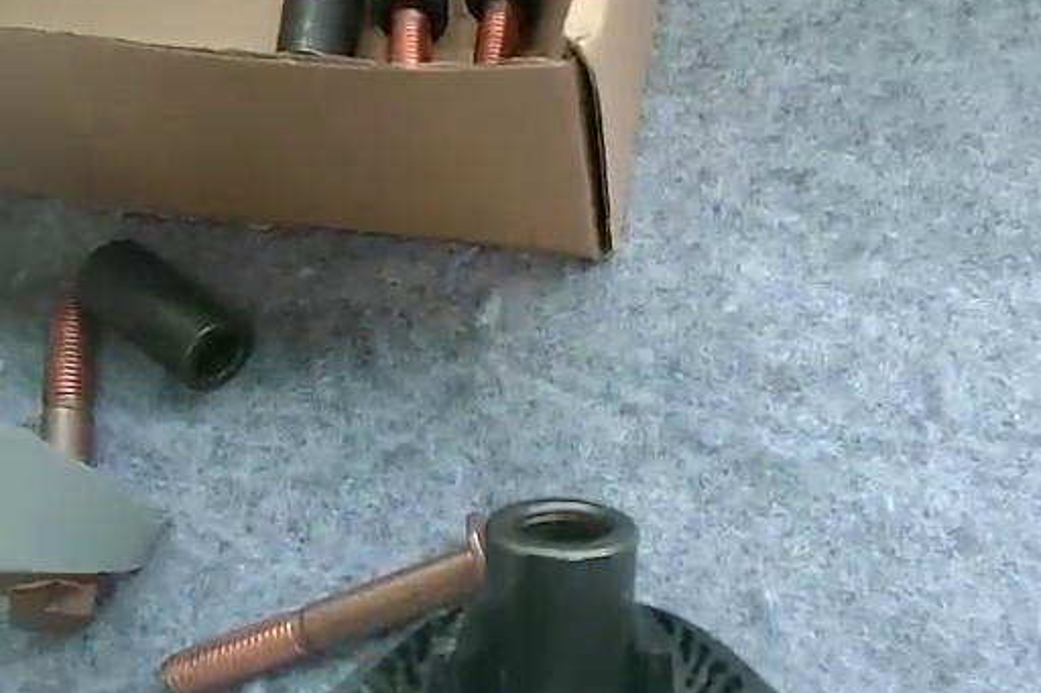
A gripper closing on the short black cylindrical metal sleeve at x=137, y=295 needs an opening of about 17 mm.
Along the camera's viewing axis, the copper-coloured slanted bolt at x=387, y=602 is 179 mm out.
The distance from the camera to the short black cylindrical metal sleeve at x=137, y=295 is 193 mm.
